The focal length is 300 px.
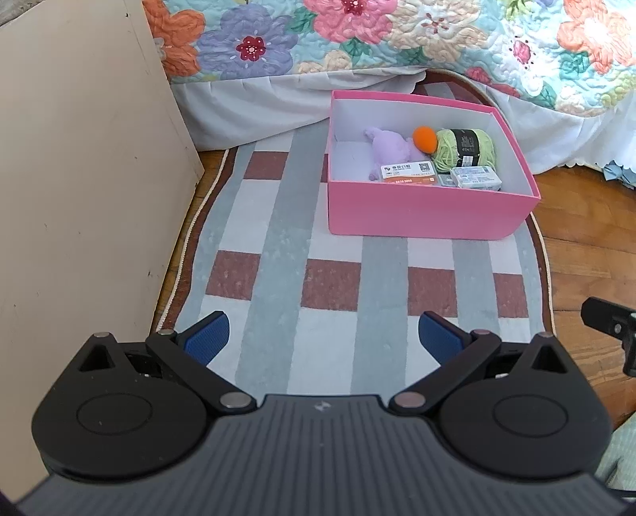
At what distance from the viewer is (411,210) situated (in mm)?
353

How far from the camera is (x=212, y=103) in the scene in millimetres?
440

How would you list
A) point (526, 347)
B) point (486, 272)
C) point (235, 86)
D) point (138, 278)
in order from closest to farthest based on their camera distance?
1. point (526, 347)
2. point (138, 278)
3. point (486, 272)
4. point (235, 86)

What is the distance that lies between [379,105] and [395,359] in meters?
0.379

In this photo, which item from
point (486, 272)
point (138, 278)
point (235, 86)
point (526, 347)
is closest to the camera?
point (526, 347)

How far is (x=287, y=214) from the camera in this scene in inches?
17.18

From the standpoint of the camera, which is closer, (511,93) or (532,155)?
(511,93)

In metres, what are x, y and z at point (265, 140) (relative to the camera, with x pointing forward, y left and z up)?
(0.523, 0.102, 0.194)

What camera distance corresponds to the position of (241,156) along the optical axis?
1.661 ft

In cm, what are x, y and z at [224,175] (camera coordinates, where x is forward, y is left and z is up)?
(48.3, 16.5, 11.9)

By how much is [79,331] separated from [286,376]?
0.775 feet

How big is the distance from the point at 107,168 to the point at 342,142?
38.6cm

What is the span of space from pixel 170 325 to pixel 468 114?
0.565 meters

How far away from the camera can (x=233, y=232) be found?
1.389 ft

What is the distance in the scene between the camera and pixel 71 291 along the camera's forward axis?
0.205 m

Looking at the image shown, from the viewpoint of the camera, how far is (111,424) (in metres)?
0.042

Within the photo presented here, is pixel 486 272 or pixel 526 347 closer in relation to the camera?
pixel 526 347

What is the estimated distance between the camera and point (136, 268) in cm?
31.9

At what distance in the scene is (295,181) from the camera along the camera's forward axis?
468mm

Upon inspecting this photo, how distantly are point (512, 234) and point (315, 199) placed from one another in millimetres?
327

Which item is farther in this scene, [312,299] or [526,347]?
[312,299]

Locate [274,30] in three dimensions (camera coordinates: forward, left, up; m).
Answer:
(0.382, 0.074, 0.345)

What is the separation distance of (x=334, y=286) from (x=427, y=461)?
33.6 centimetres
